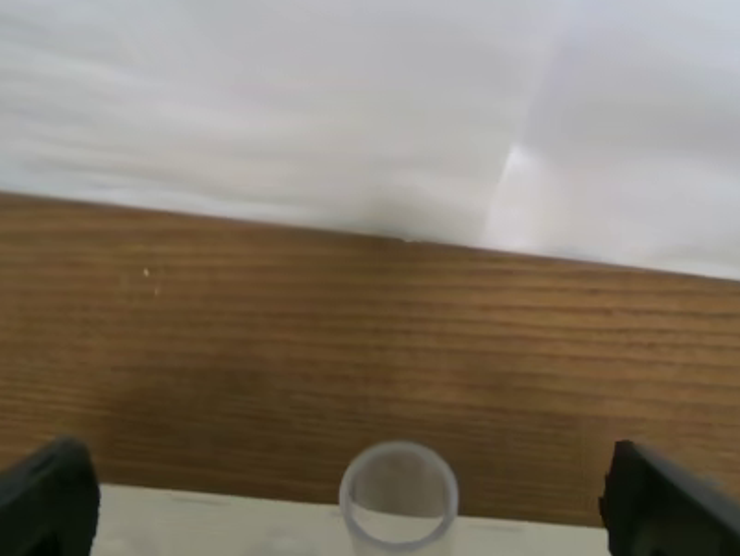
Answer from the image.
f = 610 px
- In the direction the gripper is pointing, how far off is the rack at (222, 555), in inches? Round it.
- 2 inches.
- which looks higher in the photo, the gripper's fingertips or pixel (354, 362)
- Pixel (354, 362).
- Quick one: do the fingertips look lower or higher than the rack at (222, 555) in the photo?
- Higher.
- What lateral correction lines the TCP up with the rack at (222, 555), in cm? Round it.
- Left 5 centimetres.
